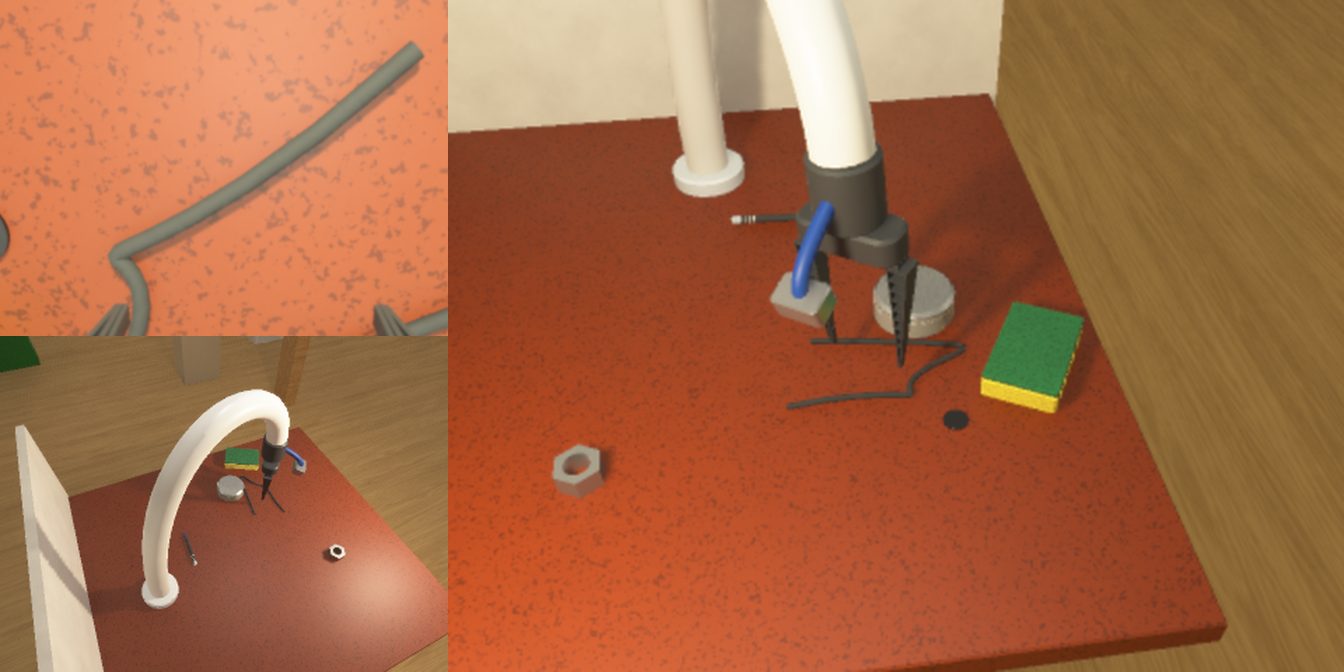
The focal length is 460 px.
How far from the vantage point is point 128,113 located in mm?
152

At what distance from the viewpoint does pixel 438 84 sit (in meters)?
0.139

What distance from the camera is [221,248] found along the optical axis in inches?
6.37

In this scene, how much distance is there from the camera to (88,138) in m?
0.156

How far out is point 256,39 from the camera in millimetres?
142

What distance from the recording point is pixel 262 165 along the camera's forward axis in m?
0.146

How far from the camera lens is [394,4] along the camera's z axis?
13.5 centimetres

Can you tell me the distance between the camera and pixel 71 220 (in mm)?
165

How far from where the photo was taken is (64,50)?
149 mm
